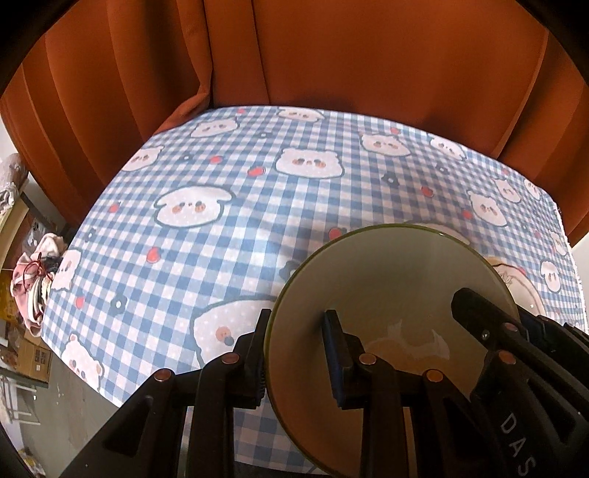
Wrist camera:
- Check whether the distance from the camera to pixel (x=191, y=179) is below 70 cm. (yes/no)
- yes
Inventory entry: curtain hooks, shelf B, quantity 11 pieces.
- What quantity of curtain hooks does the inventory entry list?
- The entry lists 11 pieces.
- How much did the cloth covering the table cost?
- The photo can't show what the cloth cost, so I can't tell.
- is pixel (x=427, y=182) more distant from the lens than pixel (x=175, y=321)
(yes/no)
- yes
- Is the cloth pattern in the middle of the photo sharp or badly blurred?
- Fairly sharp
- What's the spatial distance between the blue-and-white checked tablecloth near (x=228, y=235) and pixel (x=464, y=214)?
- 35.1 cm
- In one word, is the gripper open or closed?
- Open
